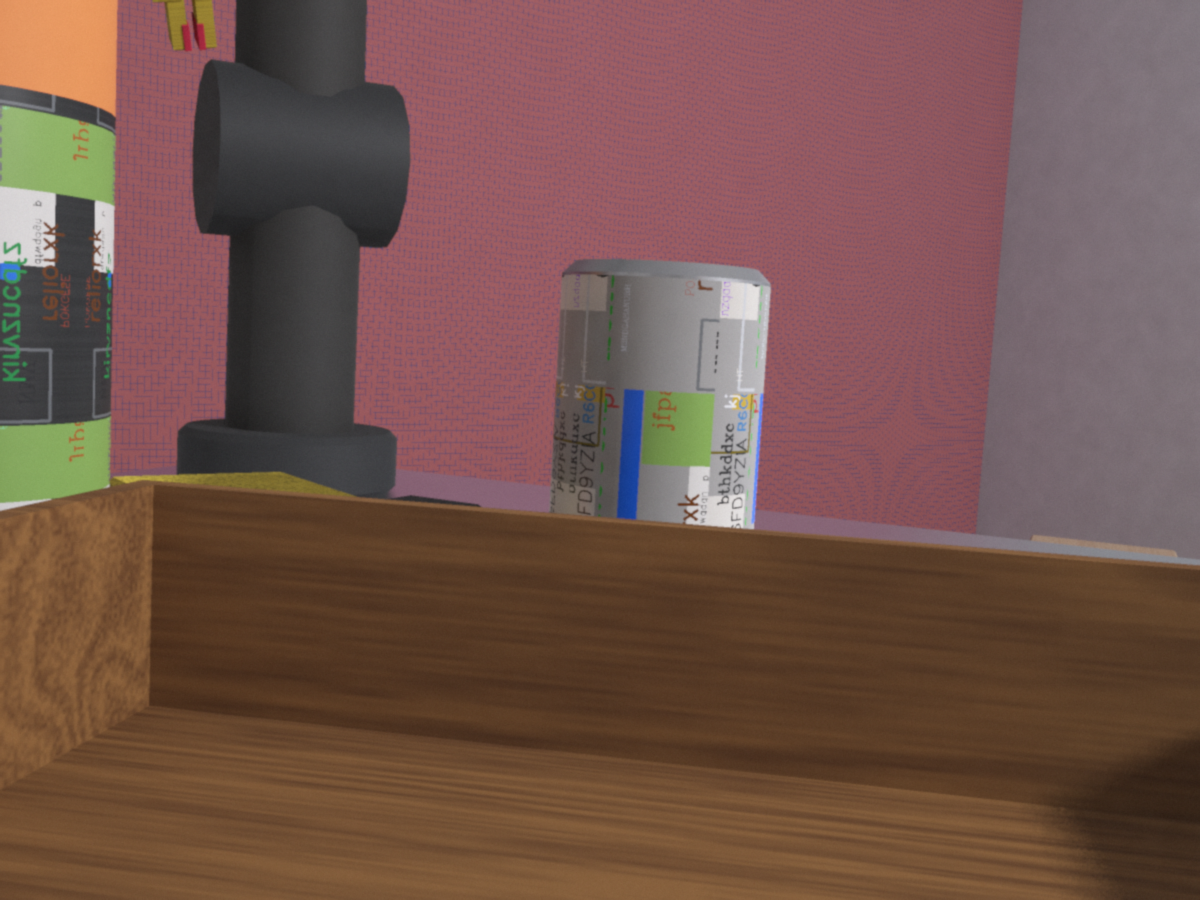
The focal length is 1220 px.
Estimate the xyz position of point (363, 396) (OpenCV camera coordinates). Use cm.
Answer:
(-57.2, -12.9, 294.7)

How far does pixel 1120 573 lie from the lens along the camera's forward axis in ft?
0.854

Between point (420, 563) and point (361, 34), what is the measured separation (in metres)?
0.470

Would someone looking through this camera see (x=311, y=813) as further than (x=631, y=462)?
No

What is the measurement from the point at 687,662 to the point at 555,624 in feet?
0.103

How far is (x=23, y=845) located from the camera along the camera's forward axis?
8.64 inches

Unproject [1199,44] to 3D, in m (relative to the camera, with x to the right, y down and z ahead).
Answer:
(1.727, -1.168, 3.512)

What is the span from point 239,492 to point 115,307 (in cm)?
253.9

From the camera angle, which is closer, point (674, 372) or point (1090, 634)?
point (1090, 634)

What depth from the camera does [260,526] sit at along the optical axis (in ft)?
0.953

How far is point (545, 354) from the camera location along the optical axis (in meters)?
3.205

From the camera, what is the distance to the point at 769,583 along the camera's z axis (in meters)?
0.272

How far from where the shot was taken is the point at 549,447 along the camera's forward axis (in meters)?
3.245

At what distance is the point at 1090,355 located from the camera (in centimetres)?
381.9

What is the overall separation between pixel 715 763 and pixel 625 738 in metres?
0.021

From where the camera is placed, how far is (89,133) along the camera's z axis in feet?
1.111

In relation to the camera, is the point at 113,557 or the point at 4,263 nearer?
the point at 113,557

